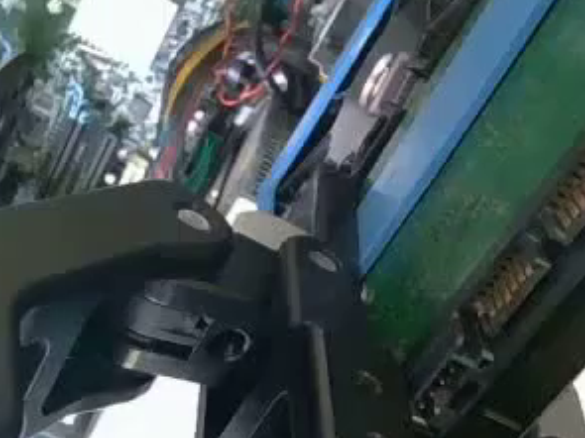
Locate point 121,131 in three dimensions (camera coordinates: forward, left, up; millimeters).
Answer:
(467, 97, 50)

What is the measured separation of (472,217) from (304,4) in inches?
10.88

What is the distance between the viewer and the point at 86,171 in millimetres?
479

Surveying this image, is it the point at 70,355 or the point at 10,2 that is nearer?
the point at 70,355

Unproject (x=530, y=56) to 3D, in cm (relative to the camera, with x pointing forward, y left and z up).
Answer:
(12.4, -3.8, 2.6)

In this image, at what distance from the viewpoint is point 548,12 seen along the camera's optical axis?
123 mm

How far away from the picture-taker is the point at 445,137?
0.135 meters

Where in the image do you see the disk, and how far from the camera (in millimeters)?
(526, 155), 115 millimeters

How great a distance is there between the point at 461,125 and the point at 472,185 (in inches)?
0.53

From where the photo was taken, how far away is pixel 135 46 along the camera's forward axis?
1.447 ft

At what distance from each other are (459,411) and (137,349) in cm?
4.7

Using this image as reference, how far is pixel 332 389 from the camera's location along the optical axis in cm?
8.8

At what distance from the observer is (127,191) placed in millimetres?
109

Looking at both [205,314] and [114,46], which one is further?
[114,46]

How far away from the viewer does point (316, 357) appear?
0.092 meters

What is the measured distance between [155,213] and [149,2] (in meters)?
0.346

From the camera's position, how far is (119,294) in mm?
101
